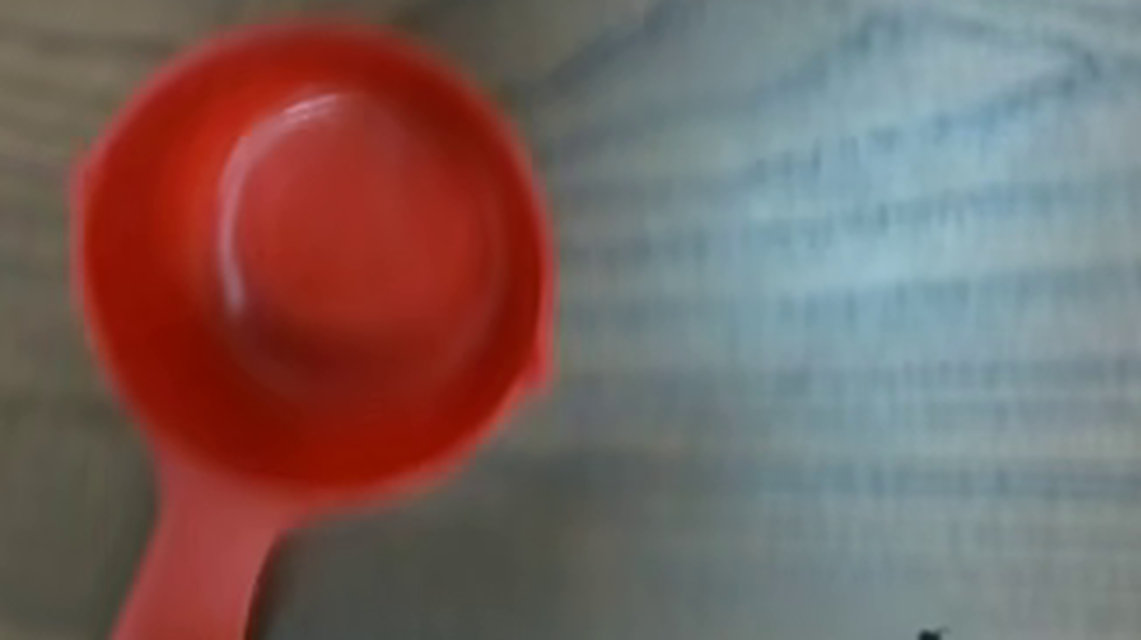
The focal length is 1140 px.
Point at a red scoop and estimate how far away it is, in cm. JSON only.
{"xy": [309, 218], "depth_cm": 17.2}
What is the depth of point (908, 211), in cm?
17.5
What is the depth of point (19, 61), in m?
0.179
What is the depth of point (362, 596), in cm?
18.3
